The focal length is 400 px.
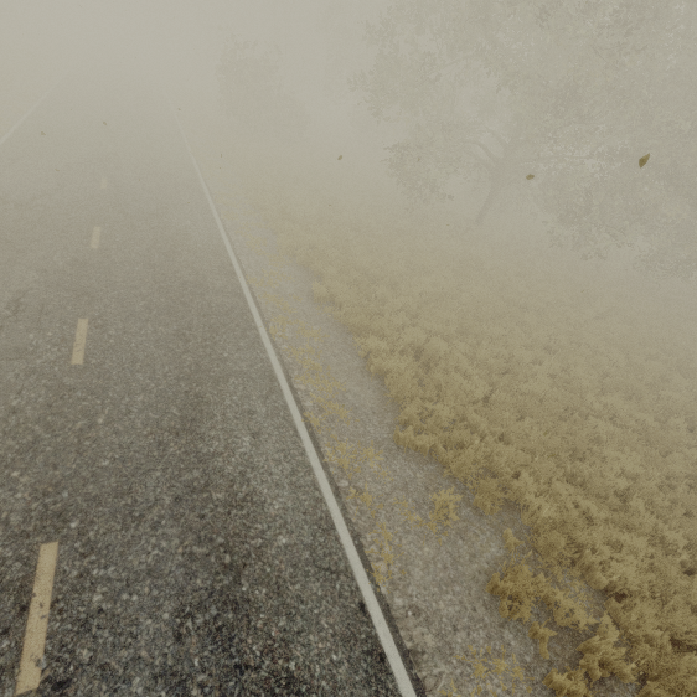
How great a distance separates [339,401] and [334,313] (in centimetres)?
337

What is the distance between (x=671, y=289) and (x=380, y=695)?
84.0ft

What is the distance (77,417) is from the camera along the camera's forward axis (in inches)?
246

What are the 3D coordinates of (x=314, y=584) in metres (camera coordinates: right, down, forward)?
(-0.45, 3.11, 5.05)

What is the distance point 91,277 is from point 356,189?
57.0ft

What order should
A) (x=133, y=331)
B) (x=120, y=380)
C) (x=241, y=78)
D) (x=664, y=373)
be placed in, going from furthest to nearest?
(x=241, y=78) > (x=664, y=373) > (x=133, y=331) > (x=120, y=380)

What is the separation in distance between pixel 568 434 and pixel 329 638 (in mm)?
6772

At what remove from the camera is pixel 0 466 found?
5333 mm

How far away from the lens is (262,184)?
61.2ft

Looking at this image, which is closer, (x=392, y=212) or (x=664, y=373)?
(x=664, y=373)

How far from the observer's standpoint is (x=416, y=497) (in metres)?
6.82

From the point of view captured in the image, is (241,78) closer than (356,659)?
No

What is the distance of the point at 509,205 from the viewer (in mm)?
26772

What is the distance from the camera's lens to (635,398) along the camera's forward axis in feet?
35.9

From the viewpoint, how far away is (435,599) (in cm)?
544

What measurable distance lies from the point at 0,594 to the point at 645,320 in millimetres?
21366

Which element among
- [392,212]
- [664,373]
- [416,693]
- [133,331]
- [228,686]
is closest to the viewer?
[228,686]

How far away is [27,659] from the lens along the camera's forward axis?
379 centimetres

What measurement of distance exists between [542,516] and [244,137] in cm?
2831

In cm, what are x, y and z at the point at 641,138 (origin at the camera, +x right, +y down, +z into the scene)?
(1201, -855, 1659)

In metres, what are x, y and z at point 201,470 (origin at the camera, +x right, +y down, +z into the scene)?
(-2.25, 1.88, 6.01)

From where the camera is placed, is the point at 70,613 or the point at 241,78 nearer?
the point at 70,613
